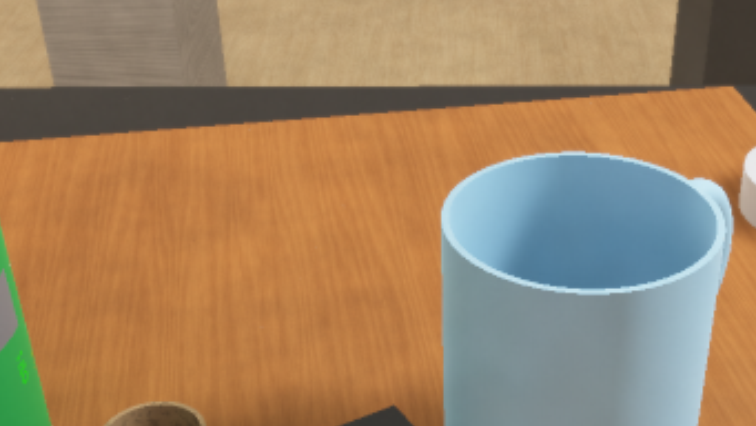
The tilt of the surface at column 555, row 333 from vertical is 0°.
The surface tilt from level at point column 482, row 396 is 90°.
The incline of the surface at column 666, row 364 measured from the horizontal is 90°.
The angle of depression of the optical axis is 29°.
